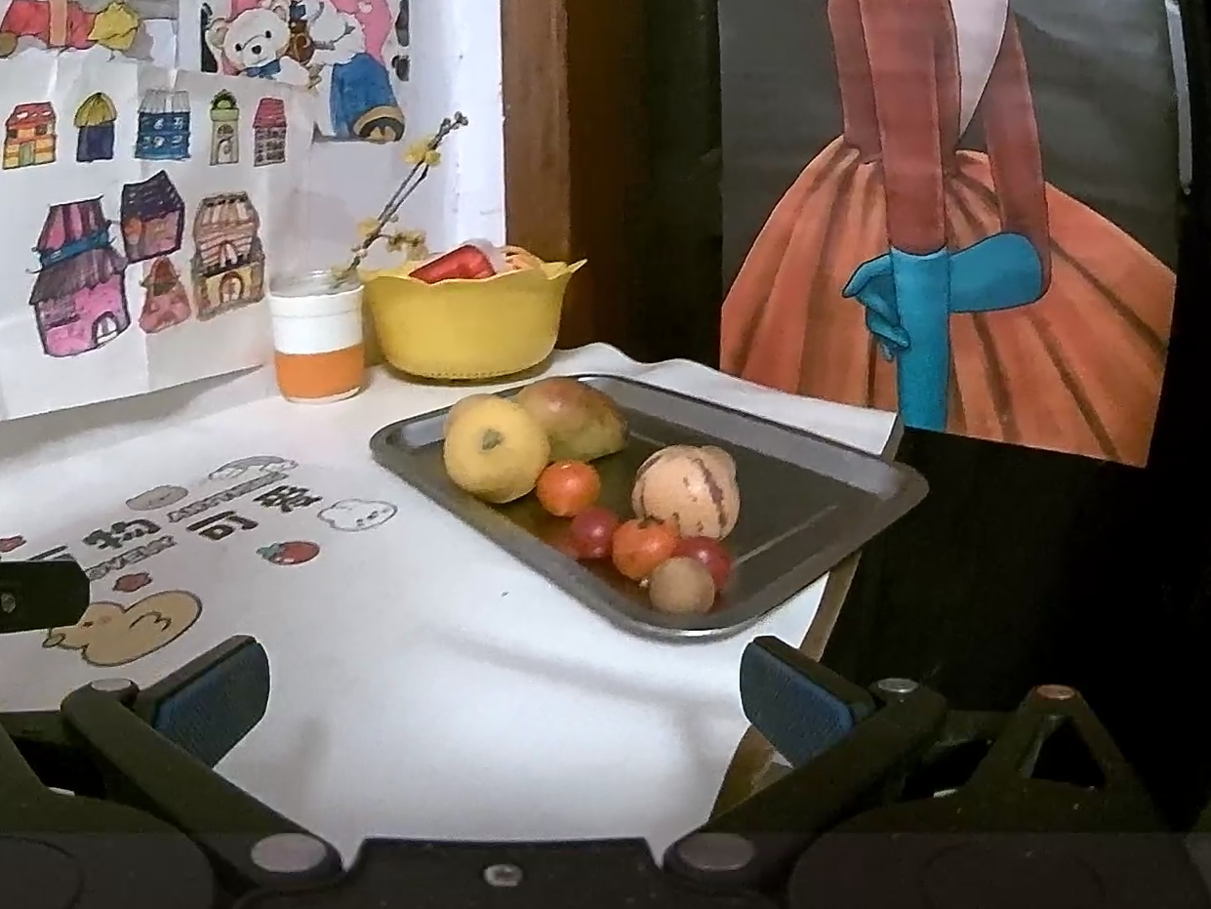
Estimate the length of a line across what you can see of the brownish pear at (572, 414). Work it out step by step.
Physical size ≈ 5.6 cm
Edge pixels: (549, 378), (600, 457)
Apparent size = √((600 - 549)² + (457 - 378)²) = 94 px
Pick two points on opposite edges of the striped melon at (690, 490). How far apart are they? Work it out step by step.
Physical size ≈ 5.1 cm
Edge pixels: (634, 482), (739, 497)
Apparent size = √((739 - 634)² + (497 - 482)²) = 106 px
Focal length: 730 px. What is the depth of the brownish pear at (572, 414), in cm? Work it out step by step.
Distance = focal length × physical size / apparent size = 730 × 5.6 / 94 = 43.5 cm
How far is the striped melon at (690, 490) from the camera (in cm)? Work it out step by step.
Distance = focal length × physical size / apparent size = 730 × 5.1 / 106 = 35.1 cm
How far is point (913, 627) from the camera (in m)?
0.882
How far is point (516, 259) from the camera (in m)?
0.698
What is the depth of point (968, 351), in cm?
74.7
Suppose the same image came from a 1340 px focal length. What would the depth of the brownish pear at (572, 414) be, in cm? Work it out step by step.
Distance = focal length × physical size / apparent size = 1340 × 5.6 / 94 = 79.8 cm
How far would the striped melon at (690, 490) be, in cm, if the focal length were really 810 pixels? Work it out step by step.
Distance = focal length × physical size / apparent size = 810 × 5.1 / 106 = 39.0 cm
